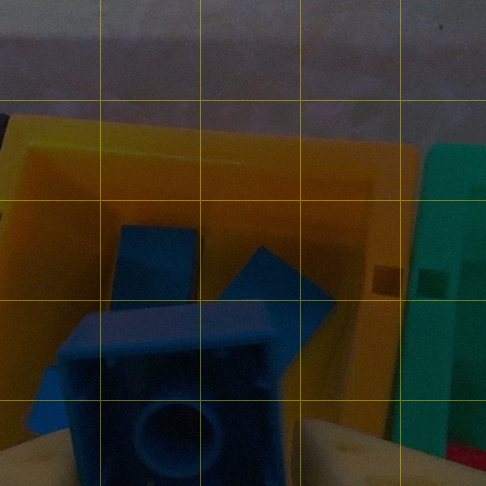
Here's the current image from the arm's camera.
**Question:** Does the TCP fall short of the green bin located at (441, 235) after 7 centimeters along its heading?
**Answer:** No

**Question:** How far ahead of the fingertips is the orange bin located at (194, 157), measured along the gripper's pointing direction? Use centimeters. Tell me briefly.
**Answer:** About 6.7 centimeters.

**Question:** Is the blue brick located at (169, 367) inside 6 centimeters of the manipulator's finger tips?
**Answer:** Yes

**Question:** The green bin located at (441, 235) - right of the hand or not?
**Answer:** Yes

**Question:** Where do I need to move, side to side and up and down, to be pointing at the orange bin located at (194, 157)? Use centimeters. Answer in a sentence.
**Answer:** Move 0.1 centimeters right and 3.7 centimeters up to align with the orange bin located at (194, 157).

